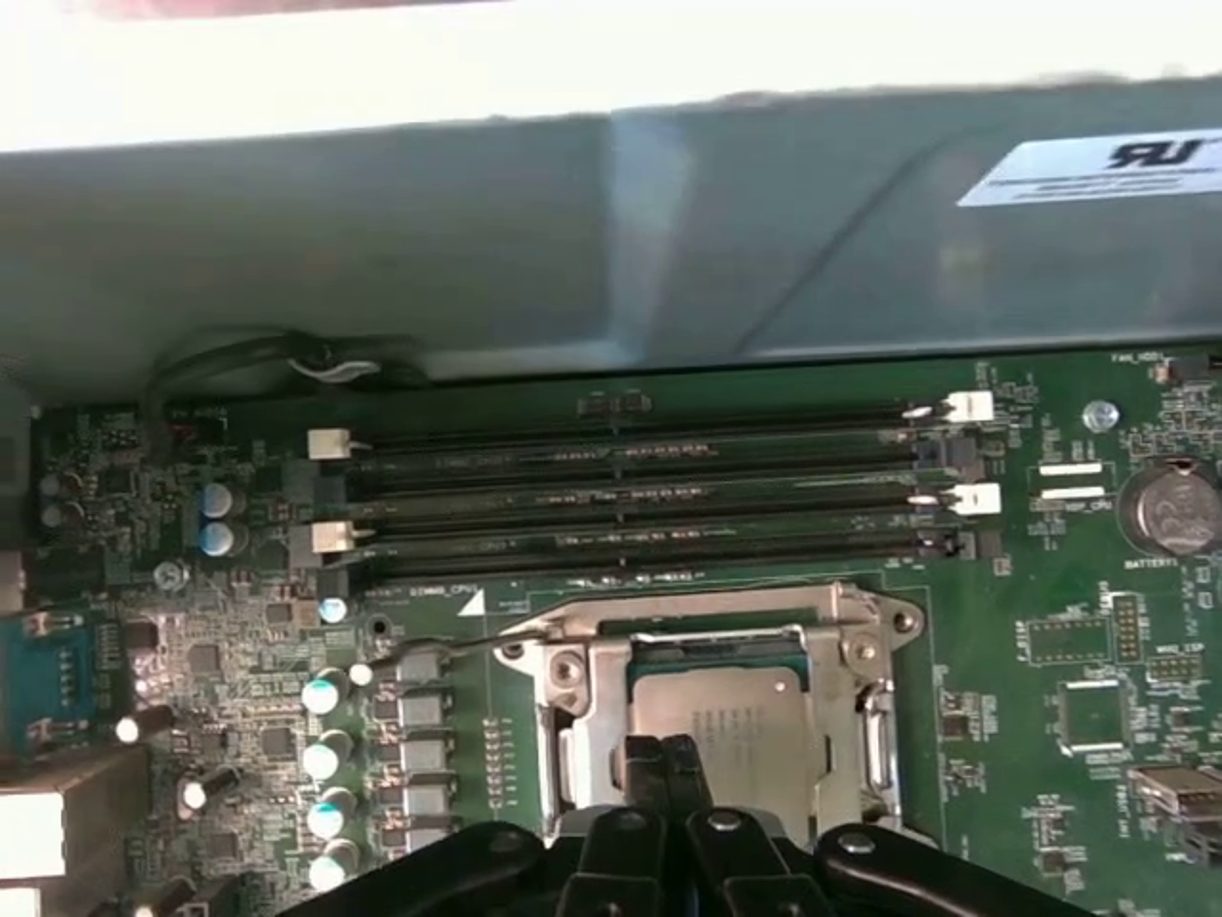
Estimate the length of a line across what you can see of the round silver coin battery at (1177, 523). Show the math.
Physical size: about 2.0 cm
Opposite edges: (1177, 470), (1177, 554)
Size in pixels = 554 - 470 = 84 px
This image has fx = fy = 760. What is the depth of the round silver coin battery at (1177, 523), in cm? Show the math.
Depth = focal length * physical size / size in pixels = 760 * 2.0 / 84 = 18.1 cm
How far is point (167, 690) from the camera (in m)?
0.181
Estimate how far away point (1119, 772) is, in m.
0.181
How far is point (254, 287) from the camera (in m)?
0.115
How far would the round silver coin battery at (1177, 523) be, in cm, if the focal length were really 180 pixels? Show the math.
Depth = focal length * physical size / size in pixels = 180 * 2.0 / 84 = 4.3 cm
